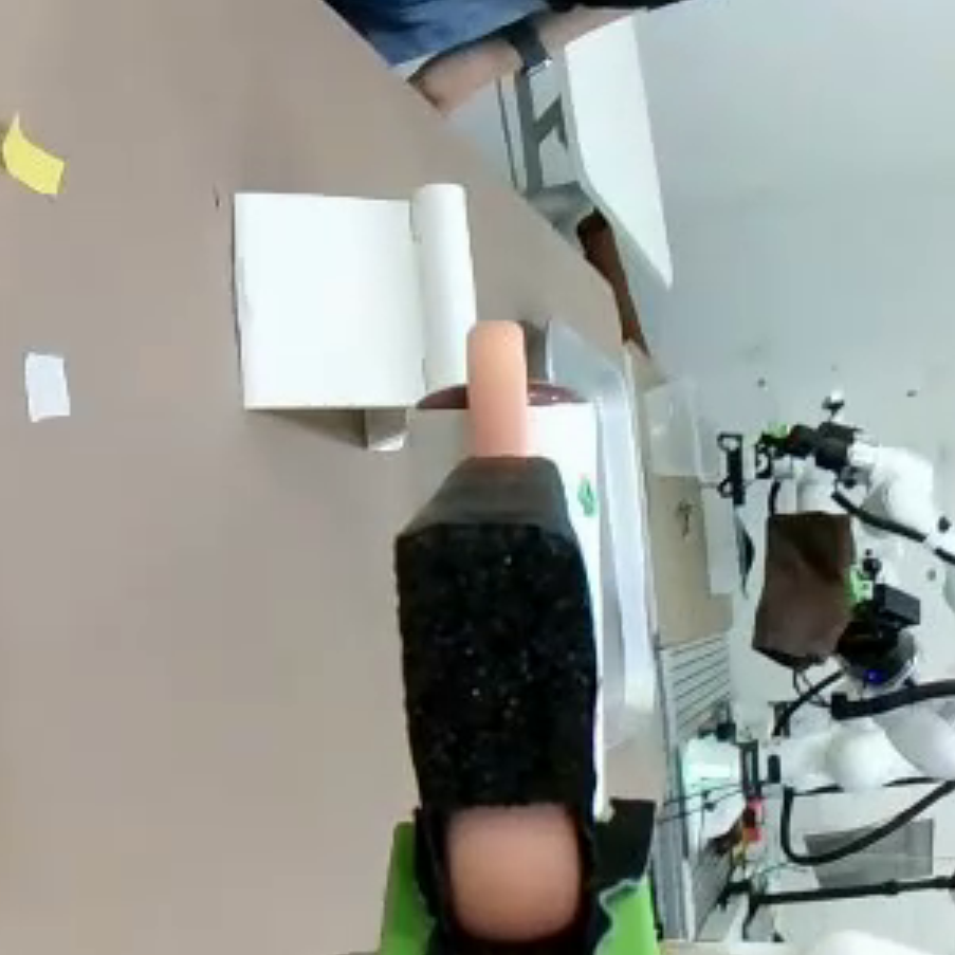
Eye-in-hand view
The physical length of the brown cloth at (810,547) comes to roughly 15 centimeters.
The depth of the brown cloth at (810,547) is 107 centimeters.
